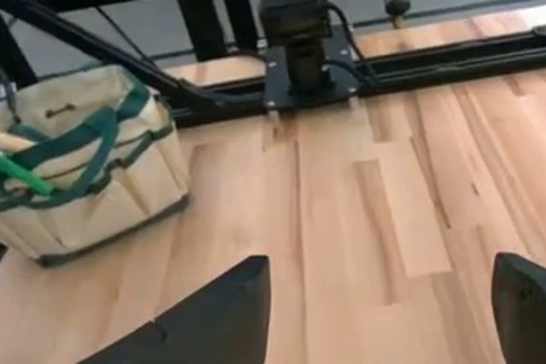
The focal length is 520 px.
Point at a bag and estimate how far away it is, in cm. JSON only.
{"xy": [94, 118], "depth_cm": 46.9}
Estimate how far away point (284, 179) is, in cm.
59.6
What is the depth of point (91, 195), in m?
0.49
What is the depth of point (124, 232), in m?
0.57
